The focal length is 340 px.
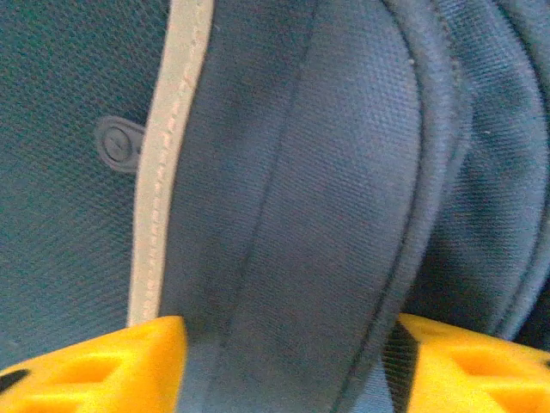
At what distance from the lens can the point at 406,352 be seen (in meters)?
0.076

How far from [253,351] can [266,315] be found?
0.042 ft

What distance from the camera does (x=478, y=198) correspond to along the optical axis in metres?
0.073

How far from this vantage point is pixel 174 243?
0.085 metres

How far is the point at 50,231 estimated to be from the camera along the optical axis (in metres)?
0.096

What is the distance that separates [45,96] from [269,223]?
6.9cm

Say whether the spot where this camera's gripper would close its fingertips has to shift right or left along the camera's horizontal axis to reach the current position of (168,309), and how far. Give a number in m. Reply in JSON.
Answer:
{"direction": "left", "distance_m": 0.032}

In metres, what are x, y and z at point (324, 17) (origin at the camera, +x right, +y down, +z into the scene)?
(0.008, -0.034, 0.060)

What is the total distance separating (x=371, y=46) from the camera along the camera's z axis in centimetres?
6.0

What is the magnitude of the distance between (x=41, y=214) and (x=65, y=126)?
28 millimetres

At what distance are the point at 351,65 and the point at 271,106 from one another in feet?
0.060

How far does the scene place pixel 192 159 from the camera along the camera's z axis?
3.16 inches

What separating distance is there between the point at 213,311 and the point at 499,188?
0.244ft

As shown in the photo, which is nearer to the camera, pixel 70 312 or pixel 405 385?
pixel 405 385

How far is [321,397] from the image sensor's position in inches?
3.34

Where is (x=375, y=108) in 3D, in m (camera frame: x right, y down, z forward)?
(0.019, -0.019, 0.064)

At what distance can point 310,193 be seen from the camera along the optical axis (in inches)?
2.84

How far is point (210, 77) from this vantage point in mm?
74

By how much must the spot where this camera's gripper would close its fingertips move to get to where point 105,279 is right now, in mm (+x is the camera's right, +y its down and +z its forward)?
(-52, -13, 3)

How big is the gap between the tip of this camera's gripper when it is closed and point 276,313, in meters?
0.014

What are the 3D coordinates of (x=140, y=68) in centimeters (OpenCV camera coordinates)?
(-3.2, -3.2, 7.7)

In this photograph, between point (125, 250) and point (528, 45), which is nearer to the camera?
point (528, 45)

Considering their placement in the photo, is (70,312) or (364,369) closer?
(364,369)

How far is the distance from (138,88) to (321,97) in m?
0.044
